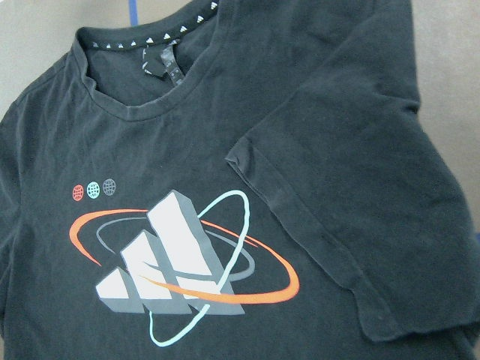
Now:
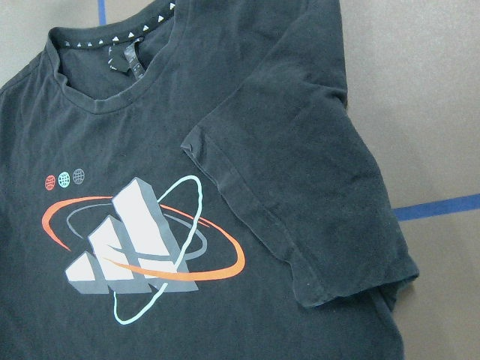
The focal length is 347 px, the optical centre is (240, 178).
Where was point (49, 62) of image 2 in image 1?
[75, 64]
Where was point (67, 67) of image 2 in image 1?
[96, 70]
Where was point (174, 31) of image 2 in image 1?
[216, 33]
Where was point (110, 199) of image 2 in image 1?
[145, 212]
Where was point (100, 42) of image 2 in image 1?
[133, 44]
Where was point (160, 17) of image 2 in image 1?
[200, 17]
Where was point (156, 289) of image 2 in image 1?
[197, 311]
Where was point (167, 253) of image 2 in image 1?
[209, 273]
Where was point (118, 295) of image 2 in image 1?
[154, 315]
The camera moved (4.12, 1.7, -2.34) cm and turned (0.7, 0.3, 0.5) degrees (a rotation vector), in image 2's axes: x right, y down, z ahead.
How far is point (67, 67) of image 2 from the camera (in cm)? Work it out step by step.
Match in image 1: (96, 70)
Lens distortion: small
With the camera's turn undone = (96, 70) rotated by (-0.7, -0.3, -0.5) degrees = (93, 76)
Disparity in x = 93 - 67 = 26 px
Pixels from centre = 93 - 240 = -147 px
Depth = (focal length * move right - pixels from centre * move ahead) / disparity = (347 * 4.12 - (-147) * (-2.34)) / 26 = (1429.64 - 343.98) / 26 = 1085.66 / 26 = 41.8 cm
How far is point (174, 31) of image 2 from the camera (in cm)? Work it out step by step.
Match in image 1: (216, 33)
Lens distortion: small
With the camera's turn undone = (216, 33) rotated by (-0.7, -0.3, -0.5) degrees = (213, 38)
Disparity in x = 213 - 174 = 39 px
Pixels from centre = 213 - 240 = -27 px
Depth = (focal length * move right - pixels from centre * move ahead) / disparity = (347 * 4.12 - (-27) * (-2.34)) / 39 = (1429.64 - 63.18) / 39 = 1366.46 / 39 = 35.0 cm
